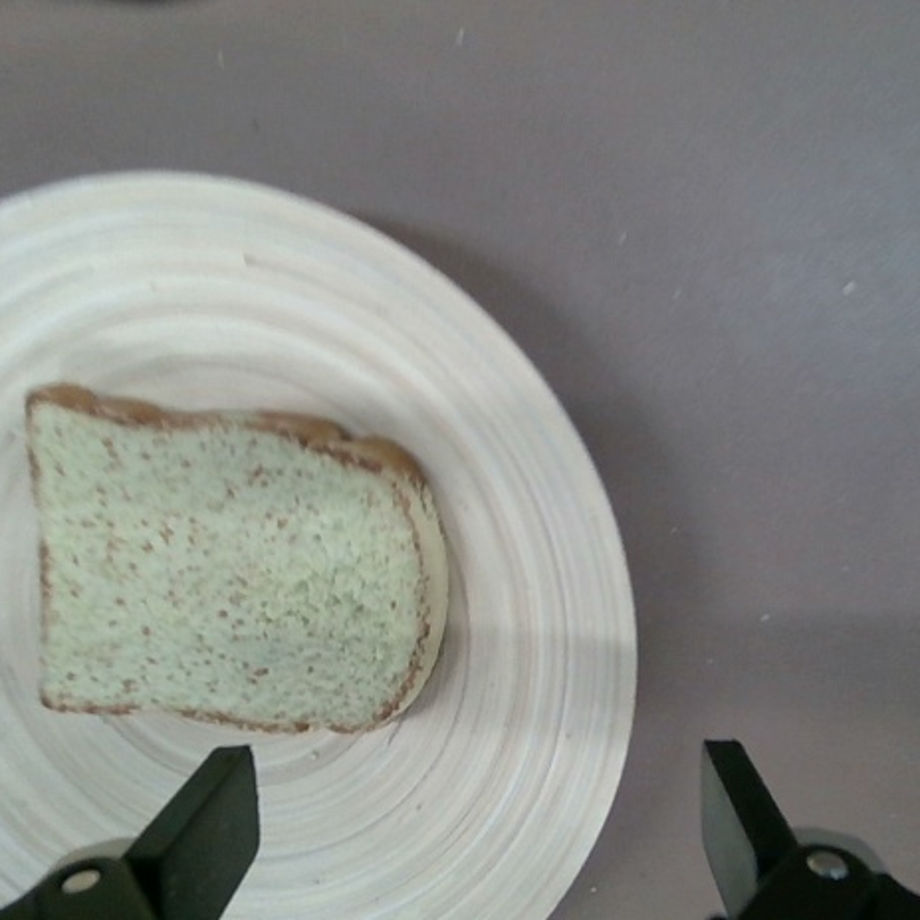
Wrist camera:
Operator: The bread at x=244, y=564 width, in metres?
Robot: Measured across, the bread at x=244, y=564 comes to 0.141 metres.
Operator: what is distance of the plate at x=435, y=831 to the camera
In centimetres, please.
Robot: The plate at x=435, y=831 appears at a camera distance of 27.1 centimetres.
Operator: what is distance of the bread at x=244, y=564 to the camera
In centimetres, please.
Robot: From the viewpoint of this photo, the bread at x=244, y=564 is 25.5 centimetres away.
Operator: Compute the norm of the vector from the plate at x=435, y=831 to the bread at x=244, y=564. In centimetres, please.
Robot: Between the plate at x=435, y=831 and the bread at x=244, y=564, the distance is 11.6 centimetres.
